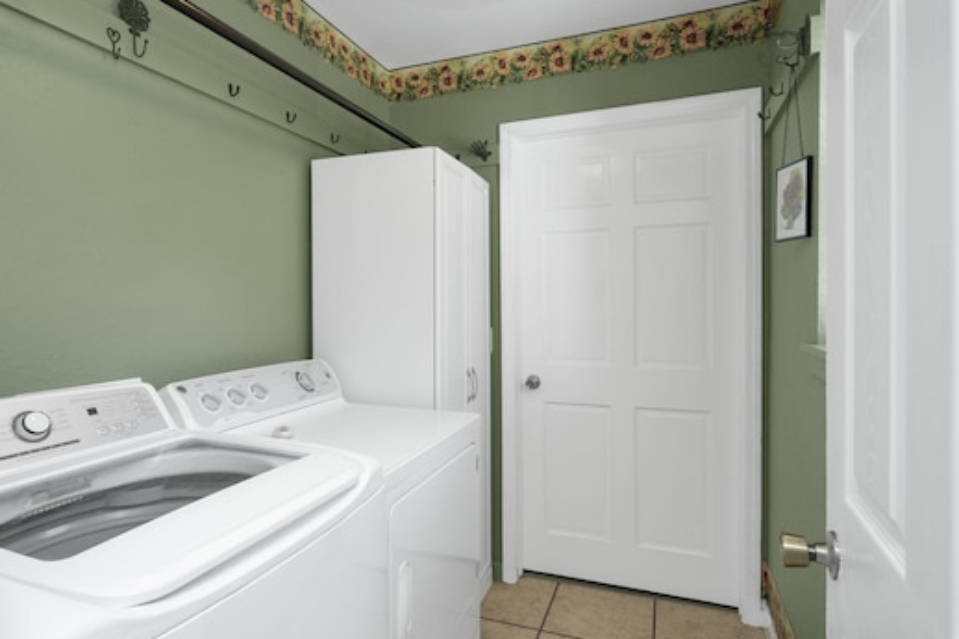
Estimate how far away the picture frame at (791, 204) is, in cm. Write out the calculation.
Opposite edges: (793, 161), (791, 240)
True span ≈ 24.0 cm
Span in pixels = √((793 - 791)² + (240 - 161)²) = 79 px
Focal length ≈ 530 px
Distance from the camera = focal length × true span / span in pixels = 530 × 24.0 / 79 = 161.0 cm
